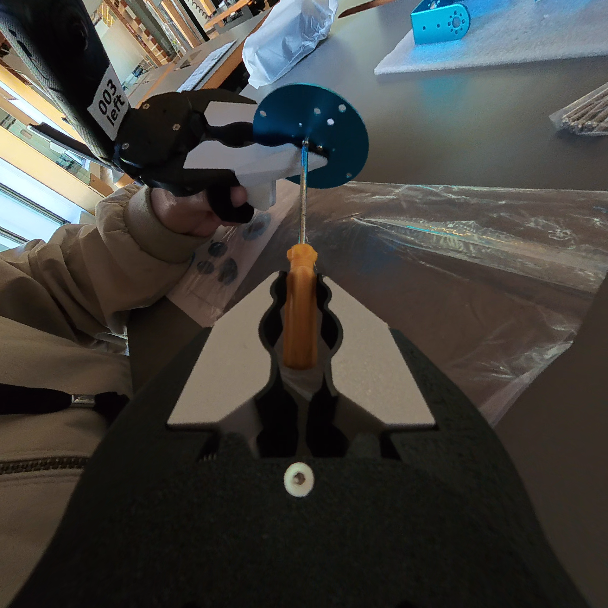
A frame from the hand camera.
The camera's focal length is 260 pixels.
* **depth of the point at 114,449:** 5.8 centimeters.
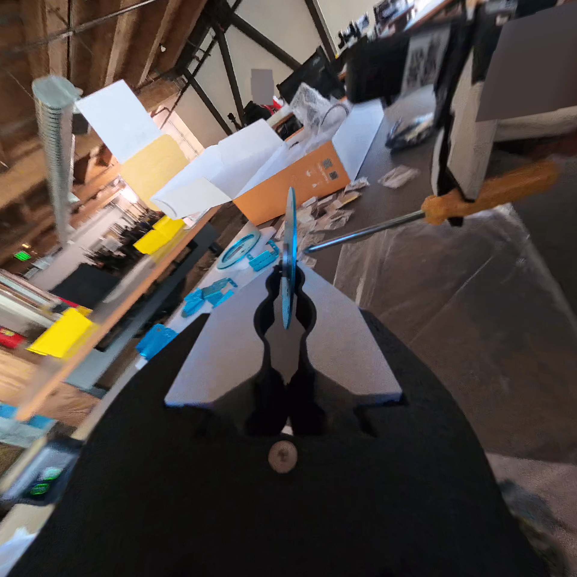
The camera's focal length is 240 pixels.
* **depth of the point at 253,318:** 9.2 centimeters.
